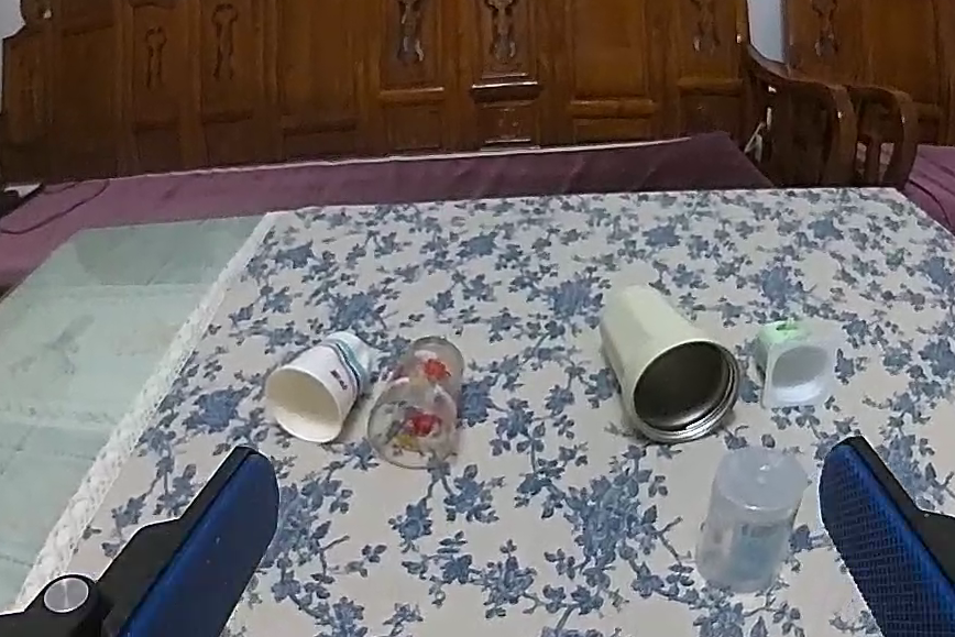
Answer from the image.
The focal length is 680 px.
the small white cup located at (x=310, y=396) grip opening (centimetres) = 6.1
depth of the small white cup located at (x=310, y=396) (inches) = 19.9
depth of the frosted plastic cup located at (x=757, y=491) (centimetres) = 35.7
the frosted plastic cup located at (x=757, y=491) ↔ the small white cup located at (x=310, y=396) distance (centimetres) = 34.3
